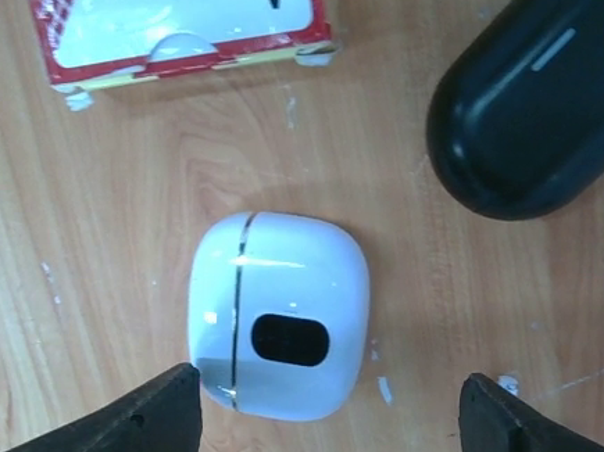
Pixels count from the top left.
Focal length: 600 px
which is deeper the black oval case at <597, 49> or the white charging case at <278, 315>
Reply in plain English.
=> Of the black oval case at <597, 49> and the white charging case at <278, 315>, the more distant from the viewpoint is the white charging case.
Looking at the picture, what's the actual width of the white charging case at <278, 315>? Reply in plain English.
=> Side to side, the width of the white charging case at <278, 315> is about 4.3cm.
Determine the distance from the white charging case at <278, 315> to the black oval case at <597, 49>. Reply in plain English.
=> The straight-line distance between the white charging case at <278, 315> and the black oval case at <597, 49> is 8.7cm.
